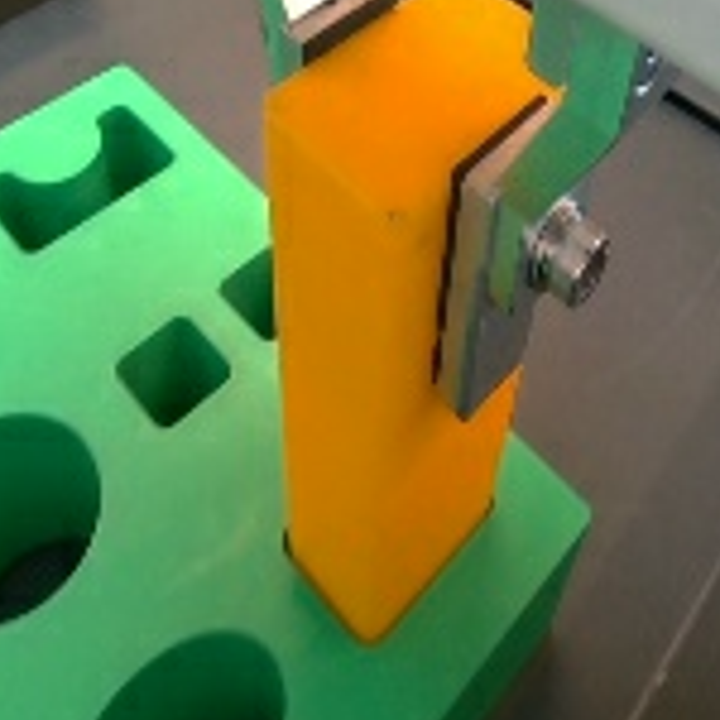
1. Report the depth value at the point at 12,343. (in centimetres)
23.0
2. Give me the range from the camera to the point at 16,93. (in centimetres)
38.9
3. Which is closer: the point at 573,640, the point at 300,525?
point at 300,525
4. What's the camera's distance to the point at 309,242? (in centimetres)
12.9
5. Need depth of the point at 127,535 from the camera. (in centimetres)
19.6
